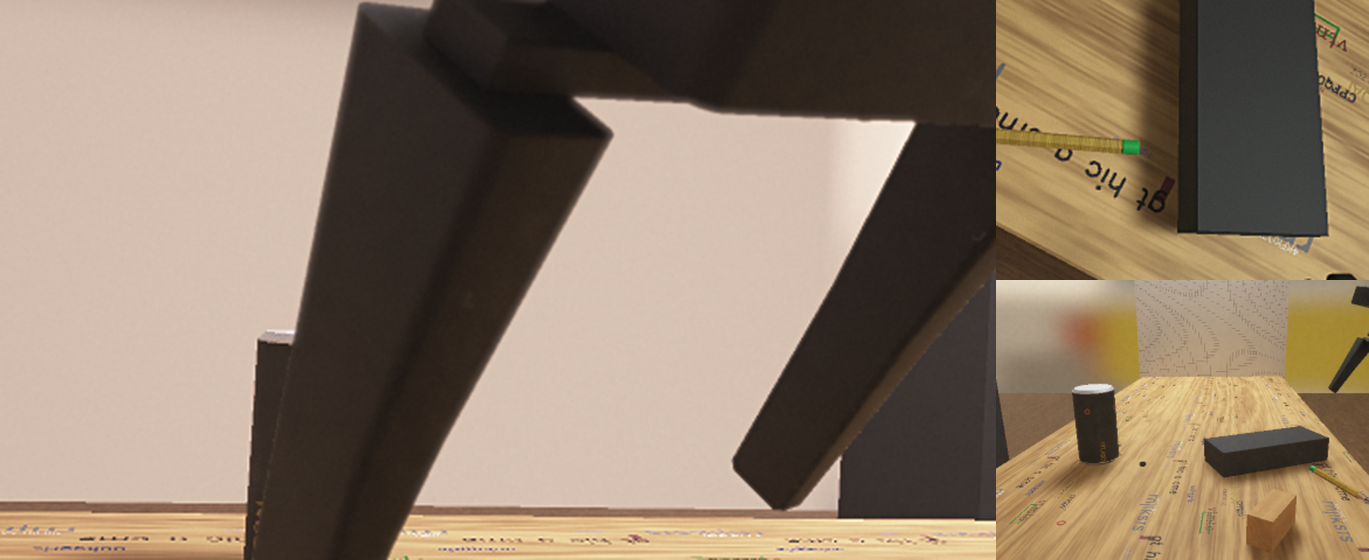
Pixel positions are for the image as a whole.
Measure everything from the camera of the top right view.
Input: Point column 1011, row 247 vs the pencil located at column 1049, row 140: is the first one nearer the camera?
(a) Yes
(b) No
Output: (b)
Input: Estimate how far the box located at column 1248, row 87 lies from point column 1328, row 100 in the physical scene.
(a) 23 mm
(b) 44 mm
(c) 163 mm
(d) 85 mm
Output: (d)
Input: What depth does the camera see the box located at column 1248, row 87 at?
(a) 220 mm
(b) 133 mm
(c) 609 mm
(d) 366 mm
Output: (a)
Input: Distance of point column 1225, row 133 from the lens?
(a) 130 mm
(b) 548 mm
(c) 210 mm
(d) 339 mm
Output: (c)
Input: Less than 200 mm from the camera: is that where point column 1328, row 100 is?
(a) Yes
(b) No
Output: (b)
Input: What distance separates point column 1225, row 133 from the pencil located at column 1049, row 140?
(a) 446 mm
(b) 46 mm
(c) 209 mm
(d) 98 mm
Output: (d)
